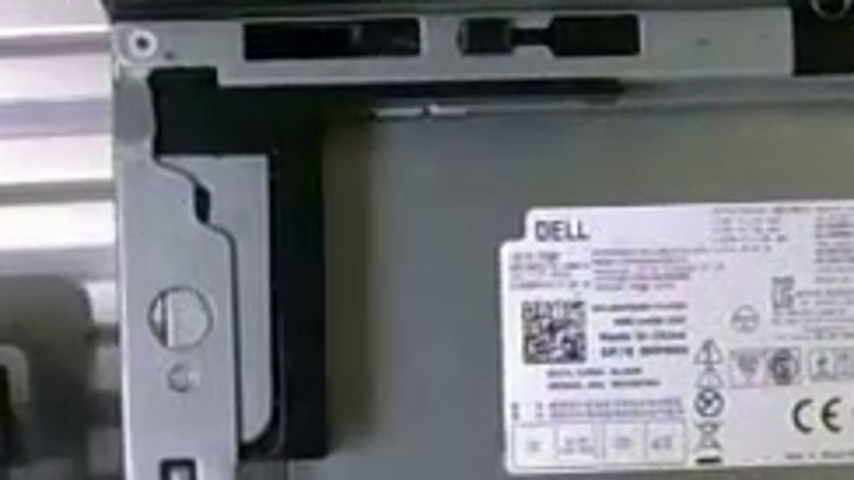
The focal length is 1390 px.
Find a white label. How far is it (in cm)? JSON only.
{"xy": [680, 334], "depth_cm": 22.3}
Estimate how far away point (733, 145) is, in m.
0.222
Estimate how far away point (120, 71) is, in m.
0.210
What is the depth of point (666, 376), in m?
0.223
